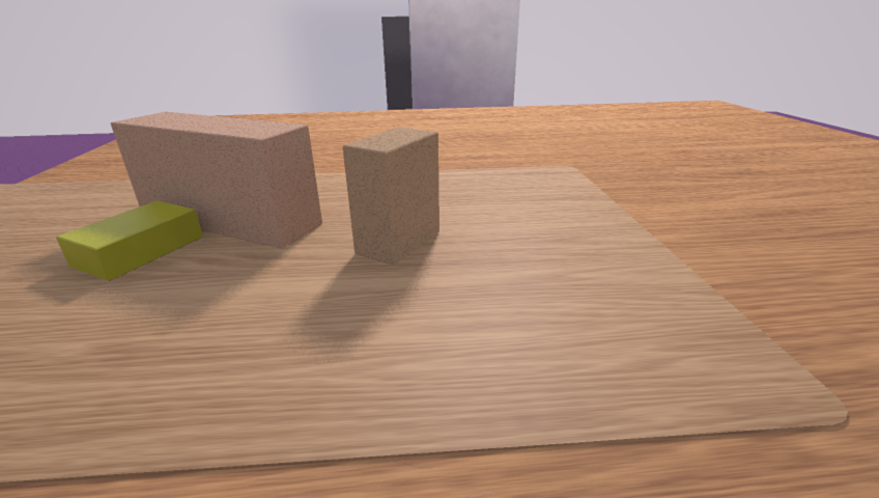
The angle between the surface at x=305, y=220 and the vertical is 0°.
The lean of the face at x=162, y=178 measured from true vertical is 0°.
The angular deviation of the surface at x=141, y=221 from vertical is 90°.
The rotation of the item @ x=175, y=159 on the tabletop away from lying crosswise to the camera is 24°.
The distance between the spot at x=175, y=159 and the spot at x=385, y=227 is 6.8 inches.
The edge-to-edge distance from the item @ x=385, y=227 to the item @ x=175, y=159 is 2.1 inches.
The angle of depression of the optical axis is 28°.
